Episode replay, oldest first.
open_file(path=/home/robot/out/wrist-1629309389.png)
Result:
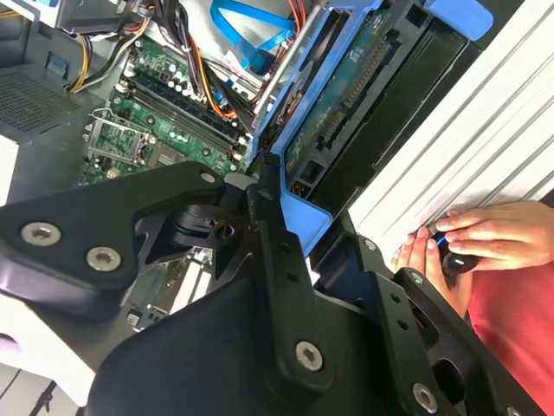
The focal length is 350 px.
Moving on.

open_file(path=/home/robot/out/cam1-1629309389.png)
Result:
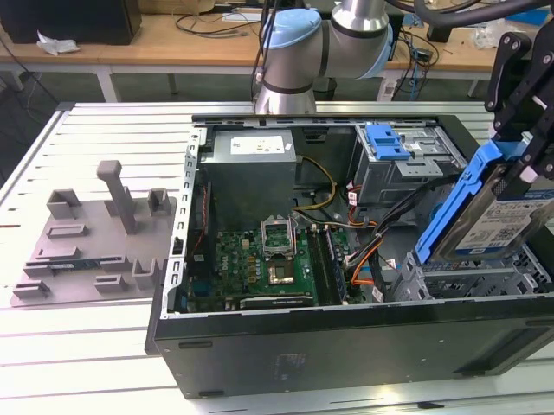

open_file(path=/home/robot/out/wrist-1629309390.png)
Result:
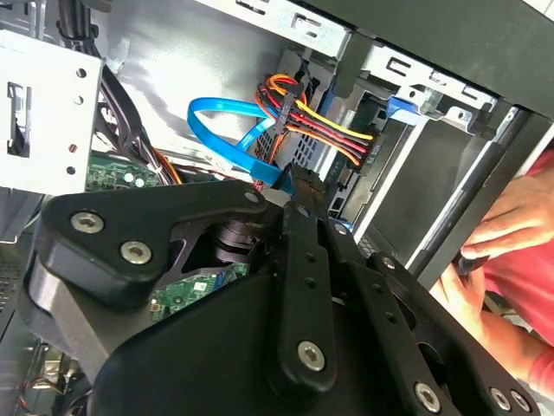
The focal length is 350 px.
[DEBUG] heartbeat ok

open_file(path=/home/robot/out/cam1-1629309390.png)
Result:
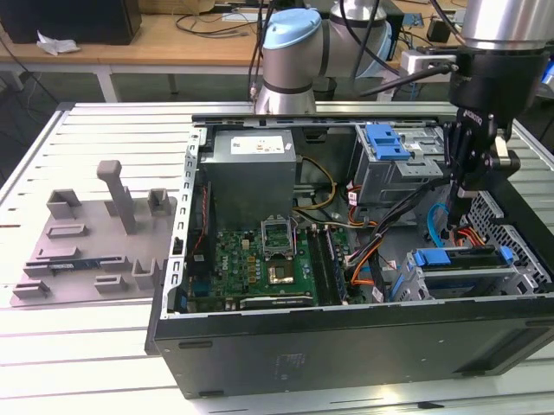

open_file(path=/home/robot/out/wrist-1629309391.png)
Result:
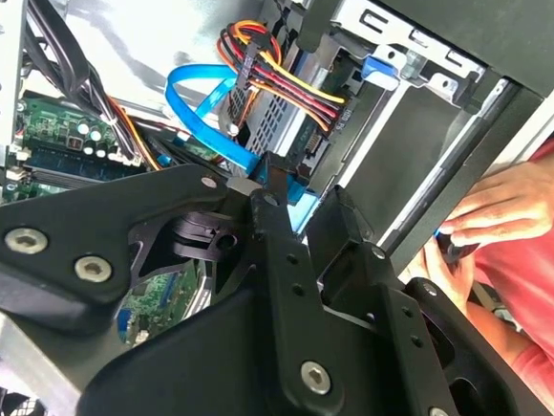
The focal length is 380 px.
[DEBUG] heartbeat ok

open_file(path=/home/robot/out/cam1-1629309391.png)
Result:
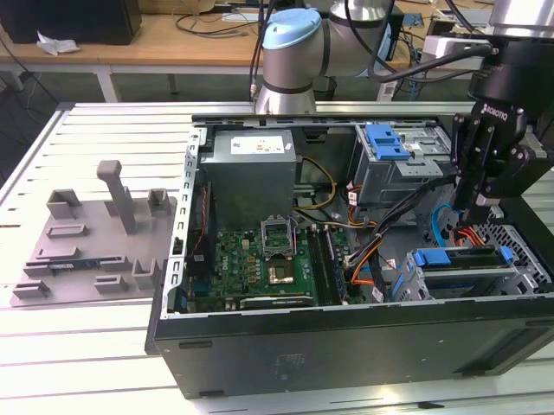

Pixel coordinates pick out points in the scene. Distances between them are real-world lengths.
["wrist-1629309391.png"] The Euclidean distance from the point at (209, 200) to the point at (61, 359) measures 5.4 cm.
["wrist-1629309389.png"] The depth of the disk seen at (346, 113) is 11.7 cm.
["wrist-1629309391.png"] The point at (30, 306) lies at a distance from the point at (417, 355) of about 7.4 cm.
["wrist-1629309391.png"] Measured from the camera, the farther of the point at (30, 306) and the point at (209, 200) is the point at (209, 200).
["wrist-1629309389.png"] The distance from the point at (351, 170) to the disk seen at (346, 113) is 2.0 cm.
